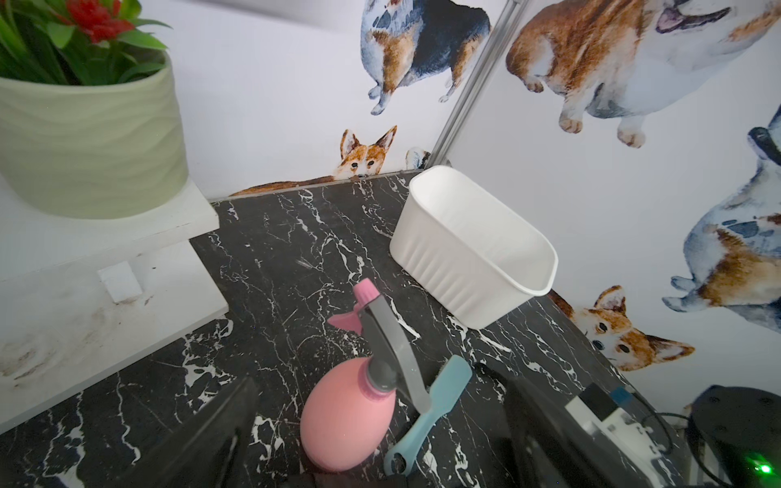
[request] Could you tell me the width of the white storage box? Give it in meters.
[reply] About 0.208 meters
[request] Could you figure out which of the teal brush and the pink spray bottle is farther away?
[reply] The teal brush
